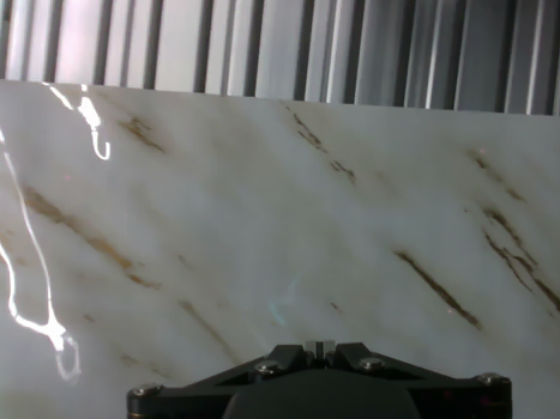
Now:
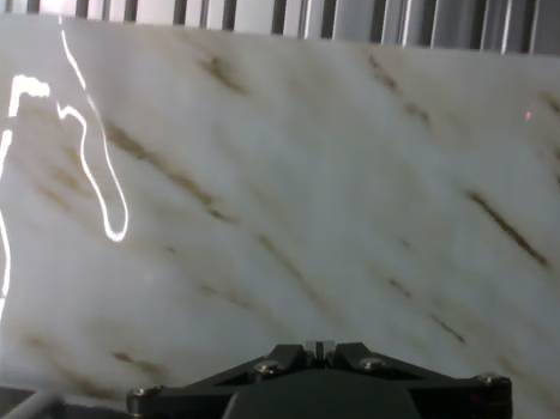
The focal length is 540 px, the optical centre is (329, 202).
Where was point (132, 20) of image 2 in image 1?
[51, 81]
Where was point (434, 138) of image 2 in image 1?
[360, 196]
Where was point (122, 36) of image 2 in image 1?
[41, 96]
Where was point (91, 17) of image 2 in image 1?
[10, 77]
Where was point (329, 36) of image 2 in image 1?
[252, 95]
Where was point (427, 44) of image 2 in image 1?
[351, 103]
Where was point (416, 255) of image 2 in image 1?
[345, 317]
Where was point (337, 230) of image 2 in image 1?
[263, 292]
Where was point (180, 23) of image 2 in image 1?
[99, 83]
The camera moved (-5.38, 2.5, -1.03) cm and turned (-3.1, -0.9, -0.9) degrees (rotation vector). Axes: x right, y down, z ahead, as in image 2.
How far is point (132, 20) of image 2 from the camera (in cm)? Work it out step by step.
Same point in image 1: (51, 81)
Lens distortion: small
Without the rotation = (51, 81) rotated by (3.1, 0.9, 0.9) degrees = (60, 47)
Shift in x = 60 - 132 = -72 px
Pixels from centre = 60 - 329 = -269 px
Depth = (focal length × move right - pixels from centre × move ahead) / shift = (540 × (-5.38) - (-269) × (-1.03)) / (-72) = (-2905.2 - 277.07) / (-72) = -3182.27 / (-72) = 44.2 cm
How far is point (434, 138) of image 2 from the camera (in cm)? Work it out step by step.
Same point in image 1: (360, 196)
Lens distortion: small
Without the rotation = (360, 196) rotated by (3.1, 0.9, 0.9) degrees = (369, 167)
Shift in x = 369 - 434 = -65 px
Pixels from centre = 369 - 329 = 40 px
Depth = (focal length × move right - pixels from centre × move ahead) / shift = (540 × (-5.38) - 40 × (-1.03)) / (-65) = (-2905.2 - (-41.2)) / (-65) = -2864 / (-65) = 44.1 cm
